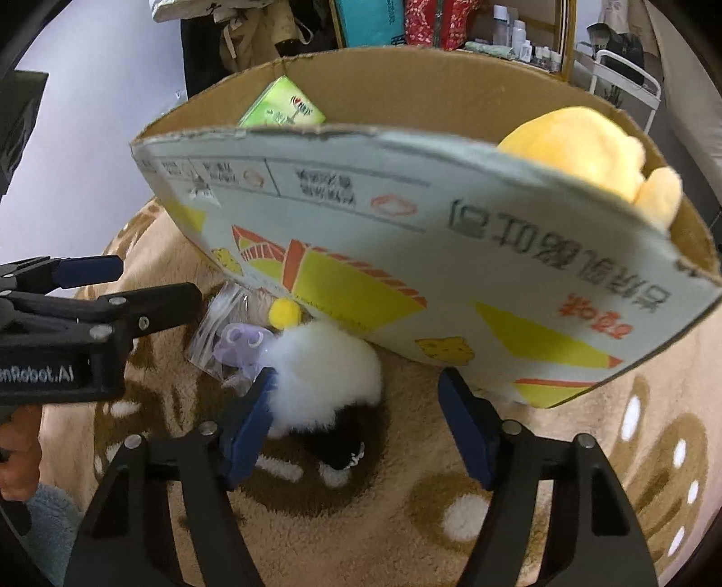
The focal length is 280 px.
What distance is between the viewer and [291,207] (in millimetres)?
73

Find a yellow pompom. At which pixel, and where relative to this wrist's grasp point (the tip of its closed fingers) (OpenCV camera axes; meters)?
(284, 313), offset (-0.037, -0.030, 0.001)

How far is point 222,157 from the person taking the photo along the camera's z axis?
2.61 inches

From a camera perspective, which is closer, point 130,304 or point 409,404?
point 130,304

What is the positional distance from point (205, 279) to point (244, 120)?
0.373ft

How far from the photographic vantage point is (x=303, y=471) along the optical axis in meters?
0.118

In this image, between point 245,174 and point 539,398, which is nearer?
point 245,174

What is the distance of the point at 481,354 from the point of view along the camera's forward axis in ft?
0.303

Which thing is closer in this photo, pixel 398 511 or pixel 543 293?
pixel 543 293

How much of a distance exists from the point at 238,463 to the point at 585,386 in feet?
0.389

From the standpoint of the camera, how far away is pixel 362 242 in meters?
0.073

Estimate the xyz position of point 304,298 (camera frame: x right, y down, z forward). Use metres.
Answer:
(-0.026, -0.001, 0.130)

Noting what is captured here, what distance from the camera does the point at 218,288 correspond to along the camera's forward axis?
172 mm

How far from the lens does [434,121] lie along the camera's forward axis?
0.503 feet

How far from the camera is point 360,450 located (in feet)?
0.374

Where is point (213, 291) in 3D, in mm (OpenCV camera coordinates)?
(-99, -5, 171)

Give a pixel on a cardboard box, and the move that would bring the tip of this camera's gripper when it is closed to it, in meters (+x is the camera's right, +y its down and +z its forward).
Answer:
[406,253], offset (0.011, -0.048, -0.061)

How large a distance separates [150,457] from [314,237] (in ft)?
0.273

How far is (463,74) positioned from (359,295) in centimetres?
14.8
